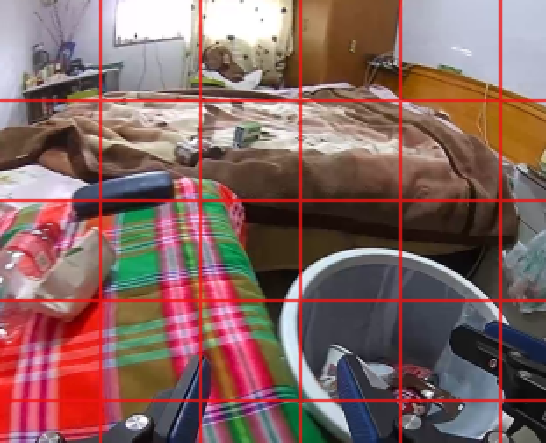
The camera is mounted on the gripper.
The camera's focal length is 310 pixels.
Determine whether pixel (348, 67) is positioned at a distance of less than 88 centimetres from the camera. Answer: No
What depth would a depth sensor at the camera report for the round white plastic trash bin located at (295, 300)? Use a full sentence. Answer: As far as I can tell, the round white plastic trash bin located at (295, 300) is 25.6 centimetres from the camera.
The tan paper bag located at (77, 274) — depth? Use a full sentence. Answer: The range from the camera to the tan paper bag located at (77, 274) is 21.7 centimetres.
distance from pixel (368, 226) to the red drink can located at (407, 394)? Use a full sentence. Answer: Measured point to point, pixel (368, 226) and the red drink can located at (407, 394) are 49.3 centimetres apart.
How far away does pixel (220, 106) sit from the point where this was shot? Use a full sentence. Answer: As far as I can tell, pixel (220, 106) is 136.7 centimetres from the camera.
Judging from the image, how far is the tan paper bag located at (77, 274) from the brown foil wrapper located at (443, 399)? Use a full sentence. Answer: distance from the tan paper bag located at (77, 274) to the brown foil wrapper located at (443, 399) is roughly 36.3 centimetres
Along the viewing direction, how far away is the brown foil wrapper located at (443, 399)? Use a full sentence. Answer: The distance between the lens and the brown foil wrapper located at (443, 399) is 24.5 centimetres.
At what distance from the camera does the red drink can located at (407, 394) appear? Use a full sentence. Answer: In this image, the depth of the red drink can located at (407, 394) is roughly 26.0 centimetres.
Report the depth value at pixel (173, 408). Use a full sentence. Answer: From the lens, pixel (173, 408) is about 7.5 centimetres away.
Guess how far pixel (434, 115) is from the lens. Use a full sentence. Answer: Relative to the camera, pixel (434, 115) sits at a depth of 139.6 centimetres.
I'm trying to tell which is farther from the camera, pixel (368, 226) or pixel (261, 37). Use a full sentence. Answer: Between pixel (368, 226) and pixel (261, 37), the more distant from the lens is pixel (261, 37).
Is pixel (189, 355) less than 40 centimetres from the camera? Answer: Yes
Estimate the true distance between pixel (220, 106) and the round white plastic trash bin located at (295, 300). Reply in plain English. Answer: Straight-line distance, pixel (220, 106) to the round white plastic trash bin located at (295, 300): 129.2 centimetres.
